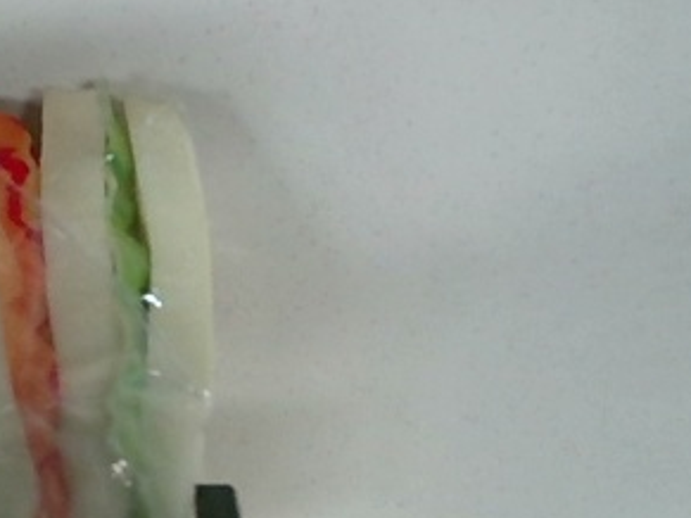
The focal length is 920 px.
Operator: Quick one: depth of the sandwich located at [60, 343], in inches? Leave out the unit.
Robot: 5.7
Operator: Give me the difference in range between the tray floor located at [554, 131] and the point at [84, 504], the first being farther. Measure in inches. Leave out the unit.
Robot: 3.0
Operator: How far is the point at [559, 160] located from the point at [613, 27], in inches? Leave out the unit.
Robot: 1.2
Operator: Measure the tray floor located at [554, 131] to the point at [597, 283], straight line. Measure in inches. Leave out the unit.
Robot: 1.5
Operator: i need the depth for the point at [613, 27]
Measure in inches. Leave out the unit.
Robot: 8.1
